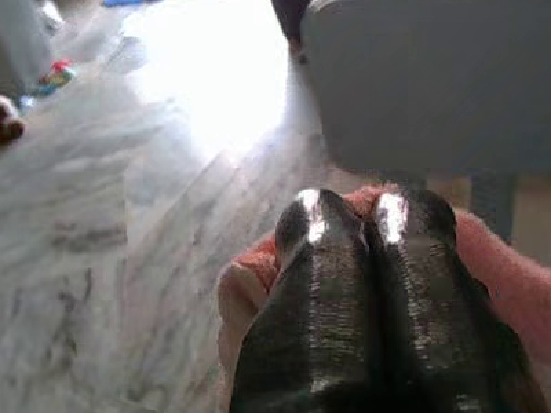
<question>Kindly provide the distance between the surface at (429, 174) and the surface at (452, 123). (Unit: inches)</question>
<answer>2.4</answer>
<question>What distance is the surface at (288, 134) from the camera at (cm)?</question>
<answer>147.8</answer>
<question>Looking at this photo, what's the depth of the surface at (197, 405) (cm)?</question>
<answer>97.4</answer>
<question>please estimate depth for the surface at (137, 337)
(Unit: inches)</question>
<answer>43.1</answer>
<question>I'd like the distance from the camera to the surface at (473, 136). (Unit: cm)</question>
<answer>52.6</answer>
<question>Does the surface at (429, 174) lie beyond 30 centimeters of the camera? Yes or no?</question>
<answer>yes</answer>
